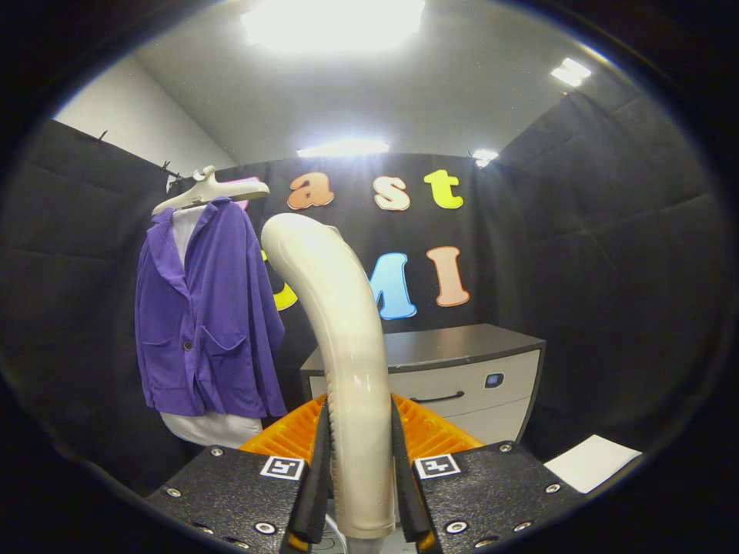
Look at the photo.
I want to know how far the cream garment steamer at column 339, row 308 is from the purple jacket at column 208, row 315.
The segment joining the cream garment steamer at column 339, row 308 and the purple jacket at column 208, row 315 has a length of 18.5 in.
Along the viewing direction, how far away is the low grey cabinet at column 466, row 370?
In this image, the depth of the low grey cabinet at column 466, row 370 is roughly 16.4 in.
How far back from the lens is the cream garment steamer at column 339, row 308?
The distance between the lens and the cream garment steamer at column 339, row 308 is 5.0 in.
